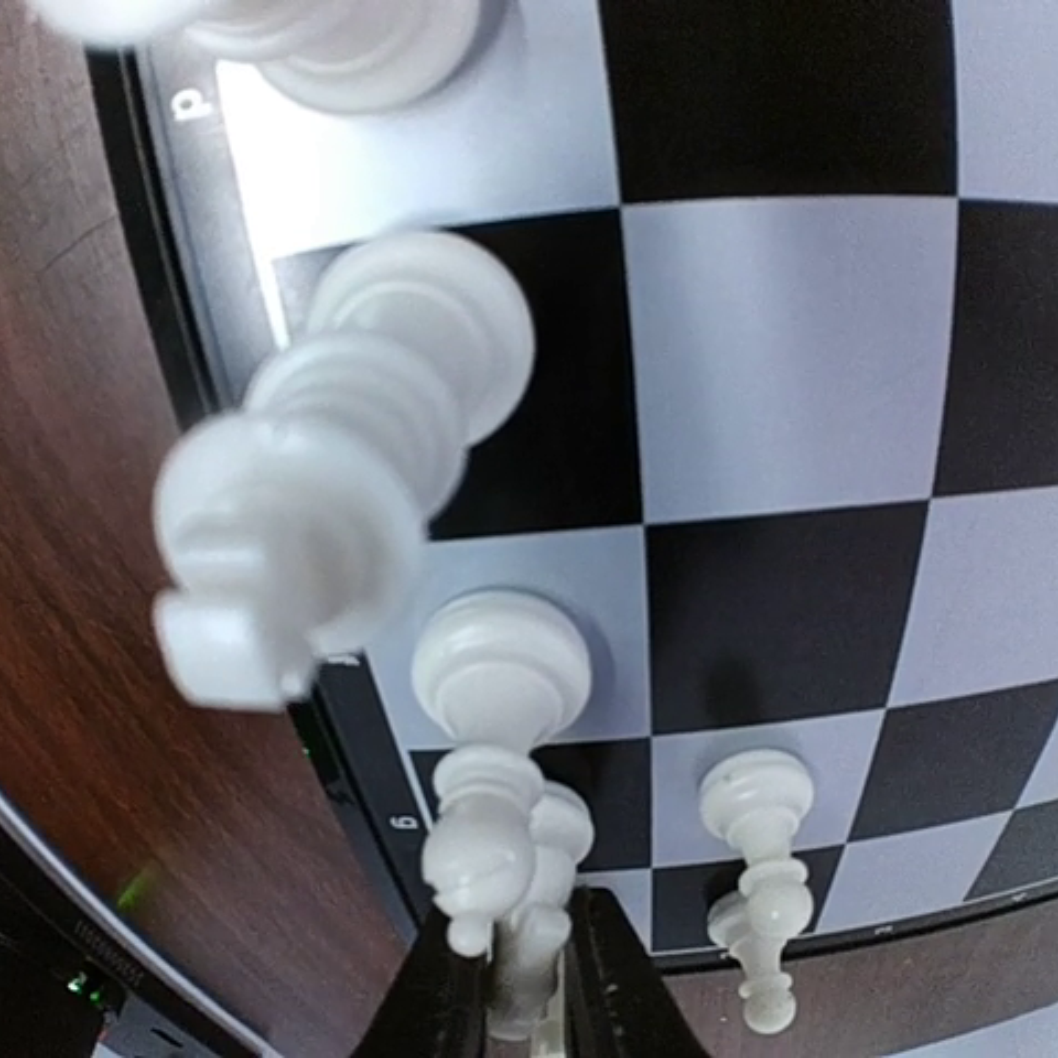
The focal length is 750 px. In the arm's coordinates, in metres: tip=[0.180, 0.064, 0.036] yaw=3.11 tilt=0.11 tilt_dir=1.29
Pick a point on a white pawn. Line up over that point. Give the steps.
White pawn: at (501, 673)
Where the gripper would land: (527, 924)
Gap right in the image ≈ -0.002 m
Gap up in the image ≈ 0.044 m
Image right, in the arm's axes = (cos(yaw), sin(yaw)) = (cos(3.11), sin(3.11)) = (-1.000, 0.032)
Image up, in the arm's axes = (-sin(yaw), cos(yaw)) = (-0.032, -1.000)
Move = gap right * image right + gap up * image up = -0.002 * (-1.000, 0.032) + 0.044 * (-0.032, -1.000) = (0.001, -0.044) m
Goal = tip + move = (0.180, 0.064) + (0.001, -0.044) = (0.181, 0.020) m
Distance to move = sqrt(0.001^2 + (-0.044)^2) = 0.044 m
Lined up to begin with (within 0.02 m)? 0.044 >= 0.02, so no
